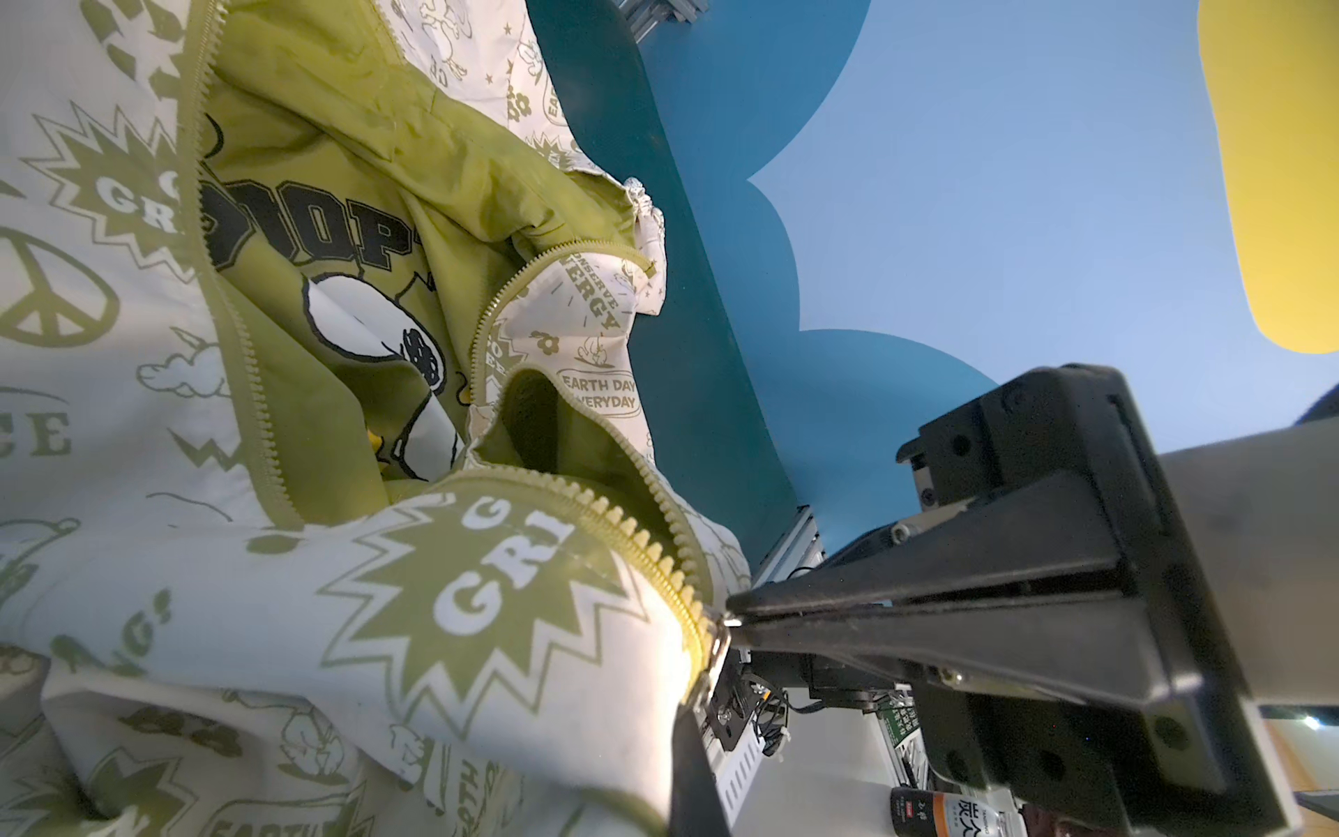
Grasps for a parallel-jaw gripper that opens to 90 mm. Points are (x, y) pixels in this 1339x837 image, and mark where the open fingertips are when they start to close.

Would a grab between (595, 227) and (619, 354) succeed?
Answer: Yes

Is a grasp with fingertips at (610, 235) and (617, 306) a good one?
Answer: Yes

